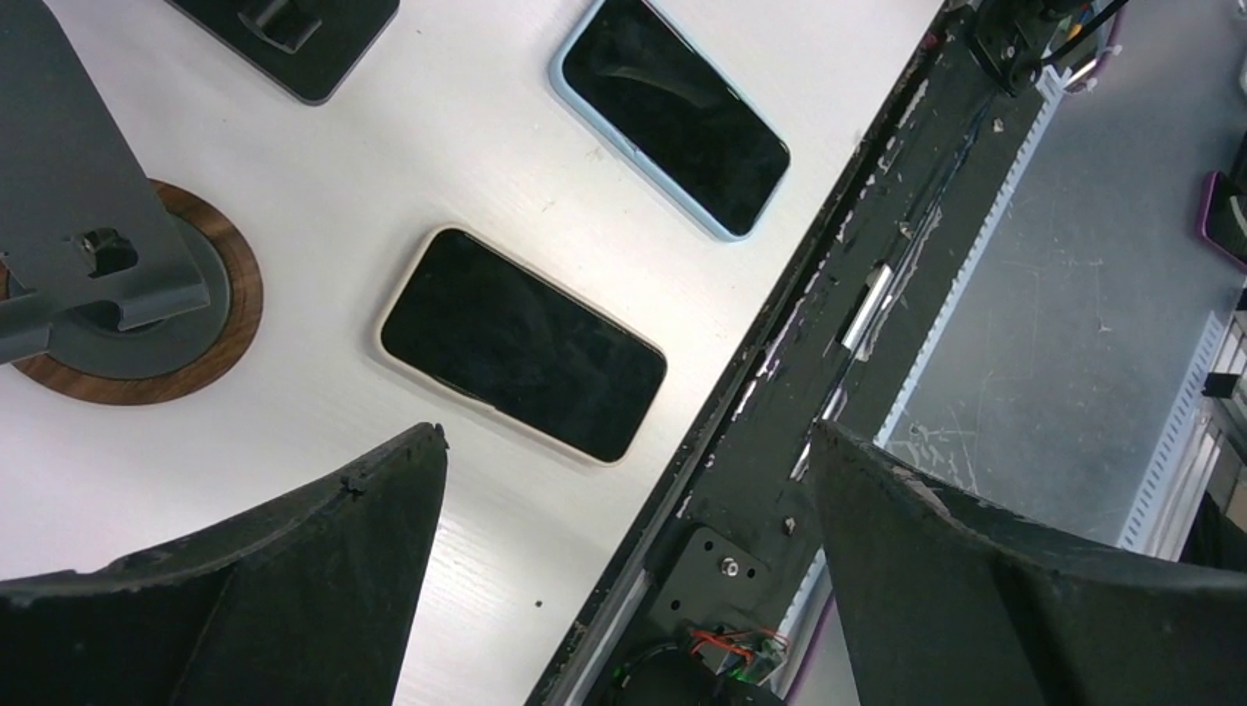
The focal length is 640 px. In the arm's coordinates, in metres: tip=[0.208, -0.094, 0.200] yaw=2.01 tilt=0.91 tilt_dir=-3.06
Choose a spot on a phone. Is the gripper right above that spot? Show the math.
Phone: at (634, 80)
Where the gripper would land: (478, 378)
Offset right in the picture ≈ 0.088 m
Offset up in the picture ≈ 0.160 m
Picture right, in the arm's axes = (cos(yaw), sin(yaw)) = (cos(2.01), sin(2.01)) = (-0.425, 0.905)
Picture up, in the arm's axes = (-sin(yaw), cos(yaw)) = (-0.905, -0.425)
Move = offset right · picture right + offset up · picture up = 0.088 · (-0.425, 0.905) + 0.160 · (-0.905, -0.425) = (-0.182, 0.012) m
Target = tip + move = (0.208, -0.094) + (-0.182, 0.012) = (0.026, -0.082) m
Length of the move = √((-0.182)² + 0.012²) = 0.182 m
Lined up (within 0.02 m)? 0.182 ≥ 0.02, so no
